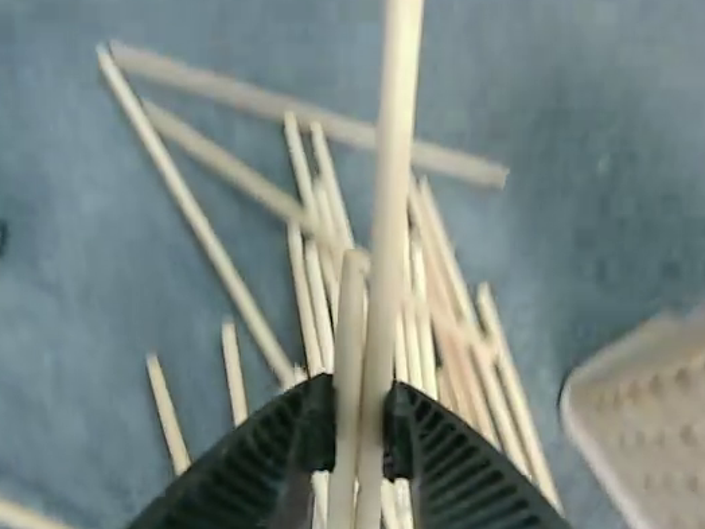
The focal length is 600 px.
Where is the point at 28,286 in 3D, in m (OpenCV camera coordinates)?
(-0.135, 0.009, 0.265)

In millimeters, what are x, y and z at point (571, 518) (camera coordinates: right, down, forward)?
(85, 99, 229)

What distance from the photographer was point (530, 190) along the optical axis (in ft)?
0.915

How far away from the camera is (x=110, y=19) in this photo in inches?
12.27

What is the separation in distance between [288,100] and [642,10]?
0.192 meters

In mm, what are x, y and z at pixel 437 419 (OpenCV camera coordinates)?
(16, 29, 112)

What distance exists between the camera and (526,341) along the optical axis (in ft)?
0.834

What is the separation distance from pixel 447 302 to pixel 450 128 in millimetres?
88

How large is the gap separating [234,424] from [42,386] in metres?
0.078

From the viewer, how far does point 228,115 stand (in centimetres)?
29.3

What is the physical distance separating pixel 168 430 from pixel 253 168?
119 mm

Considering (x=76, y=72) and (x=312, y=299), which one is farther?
(x=76, y=72)

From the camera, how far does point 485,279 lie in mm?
264

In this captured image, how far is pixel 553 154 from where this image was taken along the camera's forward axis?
0.285 metres

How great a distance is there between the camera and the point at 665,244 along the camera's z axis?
269 mm

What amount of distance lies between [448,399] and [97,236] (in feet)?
0.544

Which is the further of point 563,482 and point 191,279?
point 191,279

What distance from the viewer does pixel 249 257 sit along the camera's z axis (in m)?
0.268

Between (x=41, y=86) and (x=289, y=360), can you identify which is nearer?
(x=289, y=360)

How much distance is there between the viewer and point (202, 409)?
245 mm

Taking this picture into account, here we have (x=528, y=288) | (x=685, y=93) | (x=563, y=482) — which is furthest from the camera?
(x=685, y=93)

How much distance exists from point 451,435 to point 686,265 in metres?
0.210

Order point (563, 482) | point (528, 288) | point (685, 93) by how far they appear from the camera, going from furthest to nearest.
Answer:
point (685, 93)
point (528, 288)
point (563, 482)
